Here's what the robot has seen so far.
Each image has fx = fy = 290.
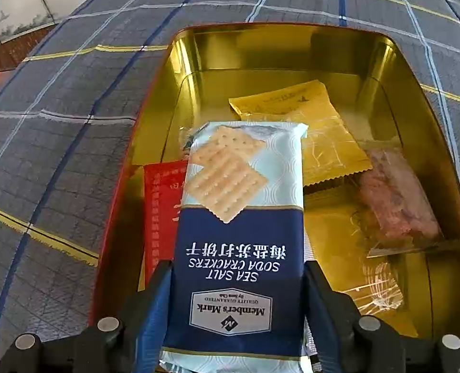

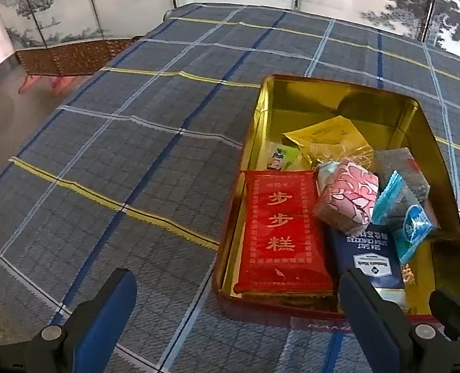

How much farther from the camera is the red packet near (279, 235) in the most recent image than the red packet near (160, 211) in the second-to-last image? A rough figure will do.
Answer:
0.05 m
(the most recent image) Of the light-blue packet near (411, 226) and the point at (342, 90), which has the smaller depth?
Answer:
the light-blue packet near (411, 226)
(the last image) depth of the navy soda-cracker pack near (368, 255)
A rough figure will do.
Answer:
0.17 m
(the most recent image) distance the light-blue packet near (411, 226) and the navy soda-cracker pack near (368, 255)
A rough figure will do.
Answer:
0.04 m
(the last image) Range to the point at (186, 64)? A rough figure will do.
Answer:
0.42 m
